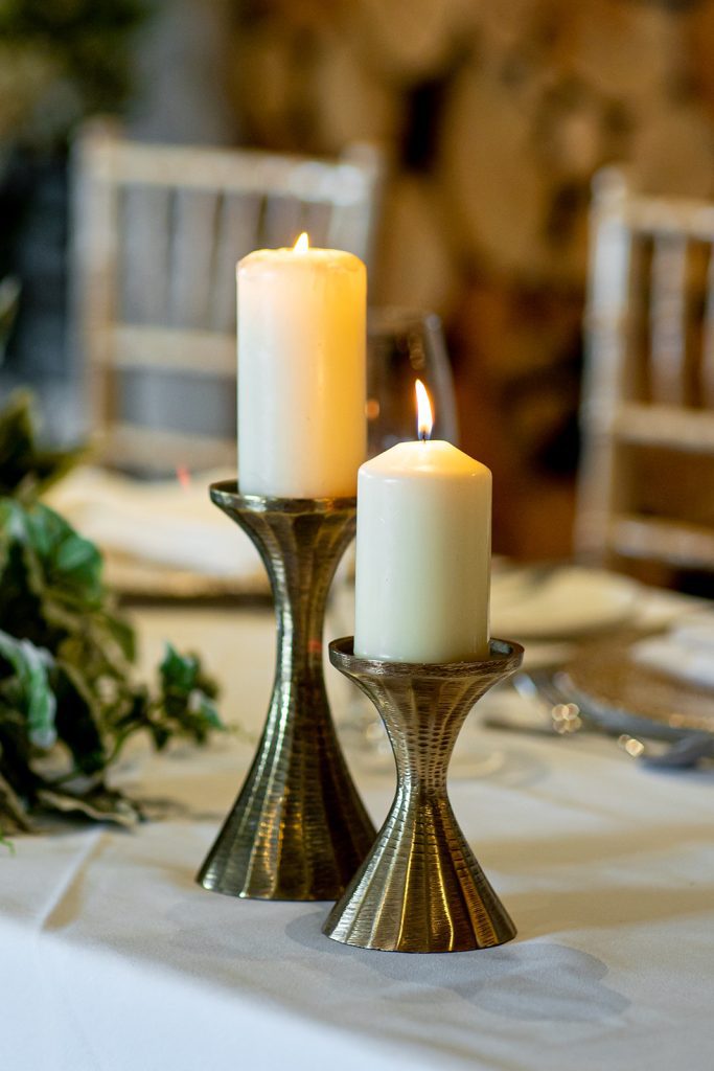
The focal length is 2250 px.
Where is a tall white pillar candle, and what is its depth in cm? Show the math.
Position in the image: (422, 555)
Edges: (420, 661), (425, 442)
Apparent span = √((425 − 420)² + (661 − 442)²) = 219 px
Real span ≈ 10.7 cm
Depth = focal length × real span ÷ apparent span = 2250 × 10.7 ÷ 219 = 109.9 cm
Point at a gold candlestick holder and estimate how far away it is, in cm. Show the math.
Position in the image: (300, 734)
Edges: (291, 898), (297, 500)
Apparent span = √((297 − 291)² + (898 − 500)²) = 398 px
Real span ≈ 21.3 cm
Depth = focal length × real span ÷ apparent span = 2250 × 21.3 ÷ 398 = 120.4 cm
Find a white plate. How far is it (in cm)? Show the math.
Position in the image: (560, 602)
Edges: (491, 607), (639, 597)
Apparent span = √((639 − 491)² + (607 − 597)²) = 148 px
Real span ≈ 11.7 cm
Depth = focal length × real span ÷ apparent span = 2250 × 11.7 ÷ 148 = 177.9 cm
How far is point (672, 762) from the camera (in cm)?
141.5
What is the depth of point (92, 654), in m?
1.394
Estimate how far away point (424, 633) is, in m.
1.102
